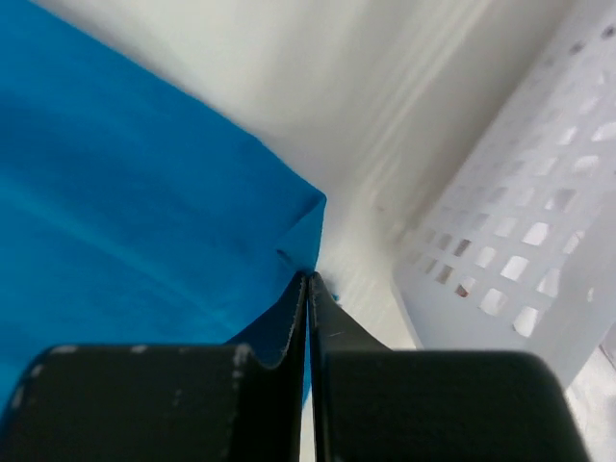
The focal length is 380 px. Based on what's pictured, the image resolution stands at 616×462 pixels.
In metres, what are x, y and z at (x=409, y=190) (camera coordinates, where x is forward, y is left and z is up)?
(0.183, -0.047, 0.021)

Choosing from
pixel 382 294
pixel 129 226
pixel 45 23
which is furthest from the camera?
pixel 382 294

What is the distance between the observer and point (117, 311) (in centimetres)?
17.6

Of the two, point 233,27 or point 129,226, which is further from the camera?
point 129,226

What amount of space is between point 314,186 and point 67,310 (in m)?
0.127

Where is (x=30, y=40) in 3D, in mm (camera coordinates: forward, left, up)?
(130, 98, 67)

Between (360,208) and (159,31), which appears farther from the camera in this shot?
(360,208)

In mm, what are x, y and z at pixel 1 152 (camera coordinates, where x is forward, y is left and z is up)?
(142, 118, 31)

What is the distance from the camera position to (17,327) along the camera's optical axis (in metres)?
0.169

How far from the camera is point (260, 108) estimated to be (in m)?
0.154

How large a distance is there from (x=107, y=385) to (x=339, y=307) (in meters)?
0.077

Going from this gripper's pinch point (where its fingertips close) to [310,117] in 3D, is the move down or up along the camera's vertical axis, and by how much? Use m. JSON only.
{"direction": "up", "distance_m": 0.066}

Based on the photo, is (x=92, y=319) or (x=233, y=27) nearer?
(x=233, y=27)

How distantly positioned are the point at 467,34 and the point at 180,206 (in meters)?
0.146

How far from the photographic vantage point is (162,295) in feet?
0.582

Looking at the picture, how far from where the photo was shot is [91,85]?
14.0 centimetres

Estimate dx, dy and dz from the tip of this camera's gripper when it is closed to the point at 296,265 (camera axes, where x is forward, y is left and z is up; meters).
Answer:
(0.030, 0.006, 0.002)

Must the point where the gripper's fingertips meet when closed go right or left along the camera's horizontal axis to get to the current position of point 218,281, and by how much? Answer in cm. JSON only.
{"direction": "left", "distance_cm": 4.4}

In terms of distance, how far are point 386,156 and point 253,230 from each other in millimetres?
70

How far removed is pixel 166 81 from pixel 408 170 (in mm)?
112

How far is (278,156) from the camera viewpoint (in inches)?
6.43

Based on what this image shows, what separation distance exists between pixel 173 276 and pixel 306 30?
0.121m

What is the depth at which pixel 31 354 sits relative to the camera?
17.4 cm

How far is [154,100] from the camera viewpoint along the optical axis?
0.146 m

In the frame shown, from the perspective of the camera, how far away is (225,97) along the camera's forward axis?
5.89 inches

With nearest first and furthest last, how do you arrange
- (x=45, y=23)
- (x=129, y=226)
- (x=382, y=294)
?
(x=45, y=23) < (x=129, y=226) < (x=382, y=294)

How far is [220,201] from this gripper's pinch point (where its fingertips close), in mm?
53
